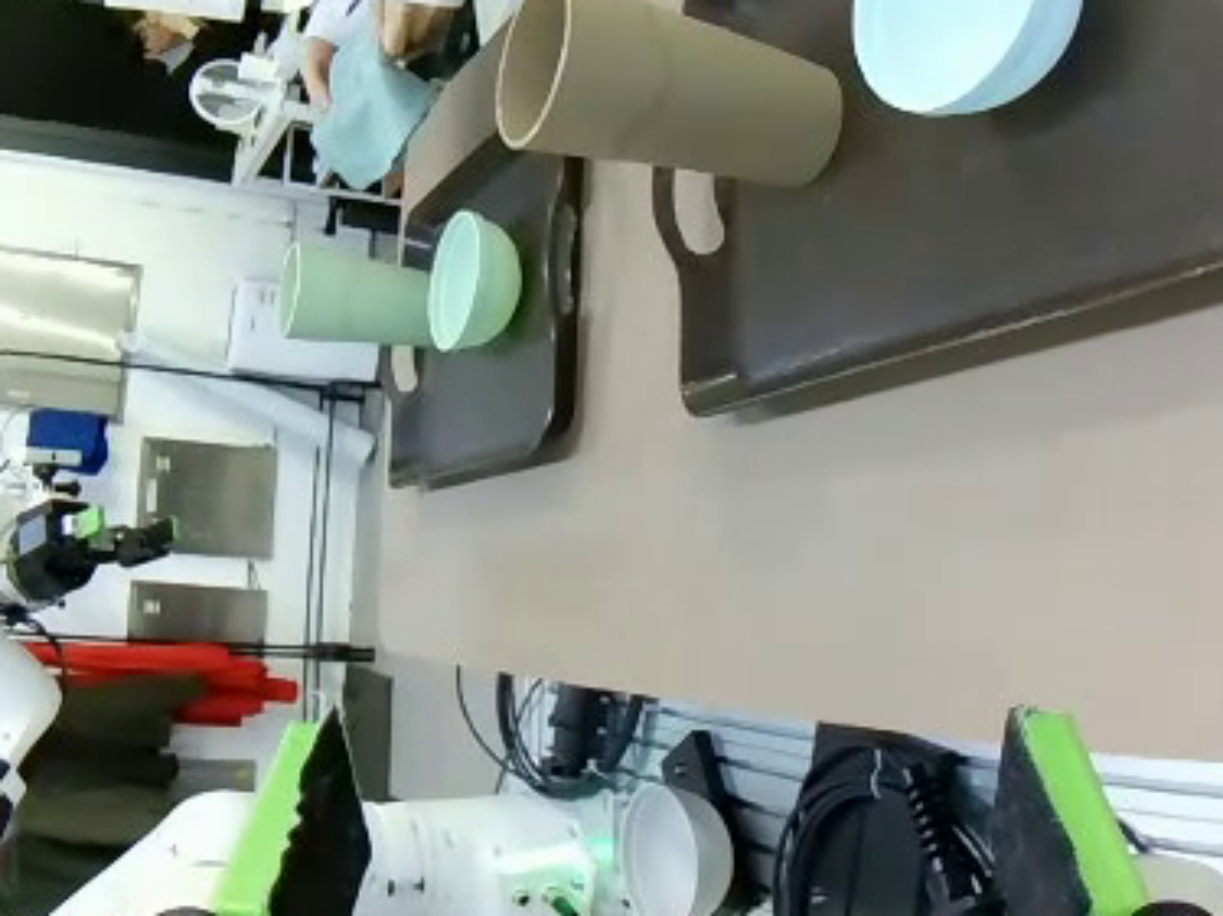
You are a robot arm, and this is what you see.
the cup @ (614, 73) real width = 72 mm
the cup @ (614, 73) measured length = 174 mm
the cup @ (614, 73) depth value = 517 mm
